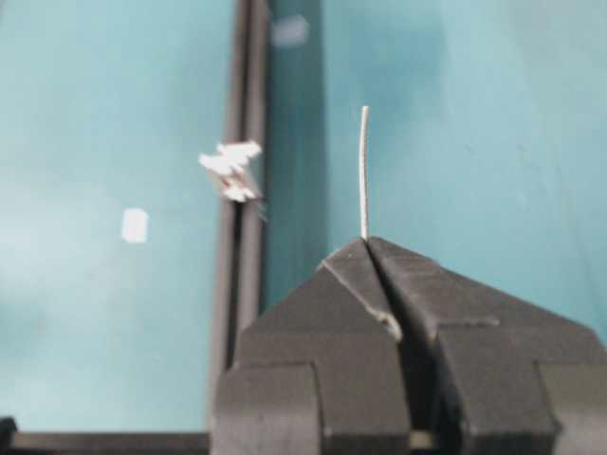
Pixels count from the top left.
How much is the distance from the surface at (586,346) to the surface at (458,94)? 27.7 centimetres
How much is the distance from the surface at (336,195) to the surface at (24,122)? 20.7 centimetres
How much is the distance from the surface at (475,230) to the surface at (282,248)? 9.5 centimetres
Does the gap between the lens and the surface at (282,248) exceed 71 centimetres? no
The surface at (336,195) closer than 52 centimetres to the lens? yes
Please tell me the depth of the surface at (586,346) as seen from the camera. 8.1 centimetres
